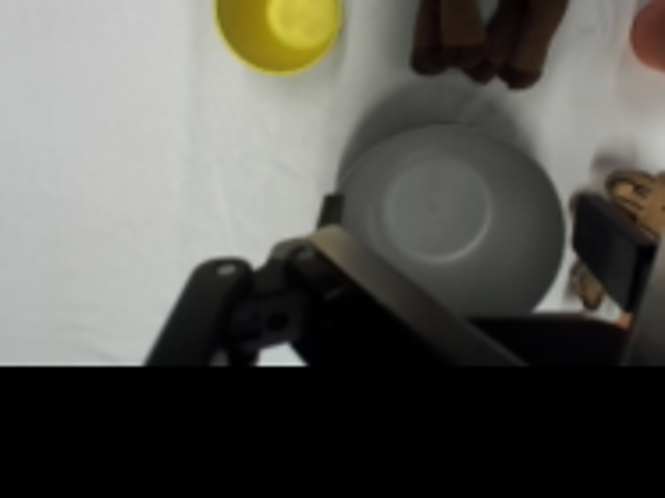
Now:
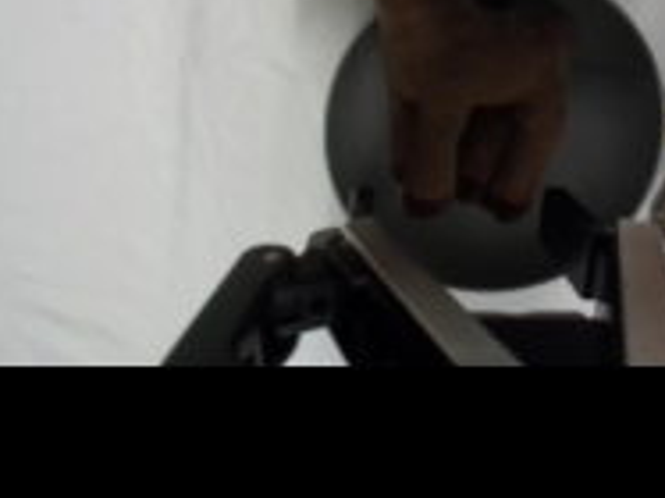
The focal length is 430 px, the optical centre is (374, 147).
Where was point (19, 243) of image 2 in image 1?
[78, 302]
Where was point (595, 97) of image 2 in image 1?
[523, 201]
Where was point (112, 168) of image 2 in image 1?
[154, 245]
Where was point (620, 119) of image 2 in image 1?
[540, 220]
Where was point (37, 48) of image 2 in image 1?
[93, 154]
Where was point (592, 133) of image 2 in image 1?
[522, 225]
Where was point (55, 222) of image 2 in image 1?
[107, 285]
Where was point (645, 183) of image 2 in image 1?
[555, 269]
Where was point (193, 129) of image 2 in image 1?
[219, 216]
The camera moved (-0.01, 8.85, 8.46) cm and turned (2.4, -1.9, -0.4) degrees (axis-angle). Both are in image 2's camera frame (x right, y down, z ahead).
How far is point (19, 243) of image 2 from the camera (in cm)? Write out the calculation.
Match in image 1: (78, 302)
Lens distortion: small
Corrected for the turn = (78, 302) rotated by (-2.4, 1.9, 0.4) degrees = (93, 317)
Disparity in x = 93 - 19 = 74 px
Pixels from centre = 93 - 374 = -281 px
Depth = (focal length * move right - pixels from centre * move ahead) / disparity = (430 * (-0.01) - (-281) * 8.46) / 74 = (-4.3 - (-2377.26)) / 74 = 2372.96 / 74 = 32.1 cm
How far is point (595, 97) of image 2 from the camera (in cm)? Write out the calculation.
Match in image 1: (523, 201)
Lens distortion: small
Corrected for the turn = (523, 201) rotated by (-2.4, 1.9, 0.4) degrees = (540, 221)
Disparity in y = 221 - 97 = 124 px
Pixels from centre = 221 - 147 = 74 px
Depth = (focal length * move down - pixels from centre * move ahead) / disparity = (430 * 8.85 - 74 * 8.46) / 124 = (3805.5 - 626.04) / 124 = 3179.46 / 124 = 25.6 cm
